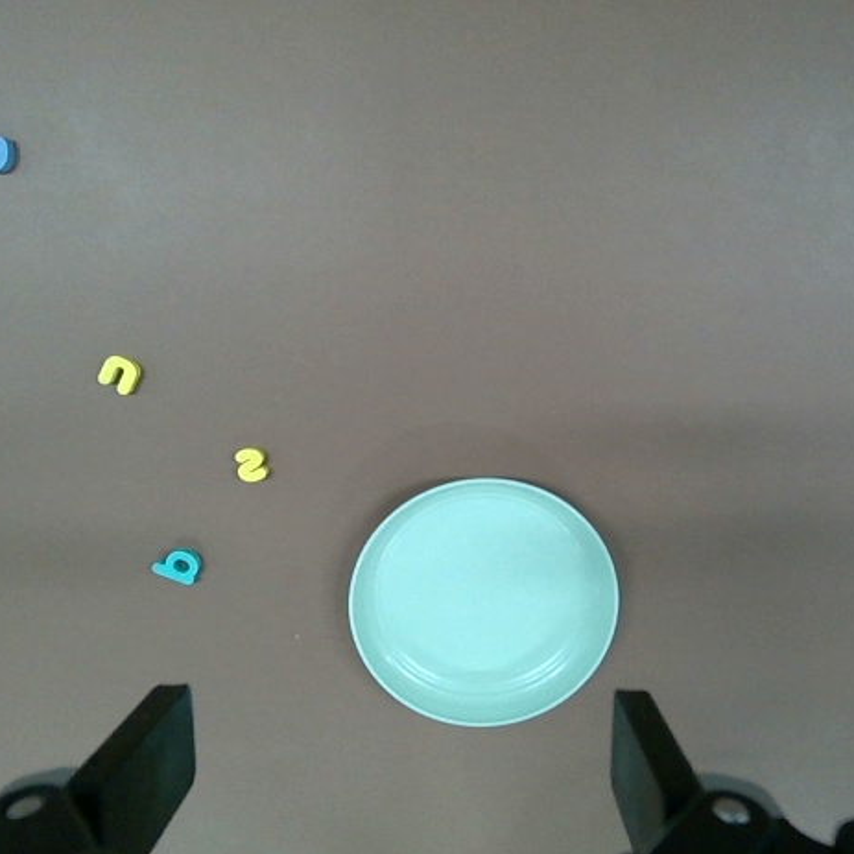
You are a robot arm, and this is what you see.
Query: Looking at the blue plate, how wide is it in inches? Leave out the unit.
Result: 7.8
Query: How far does the blue plate lie from the point of view of this shot in inches? Leave out the unit.
Result: 21.4
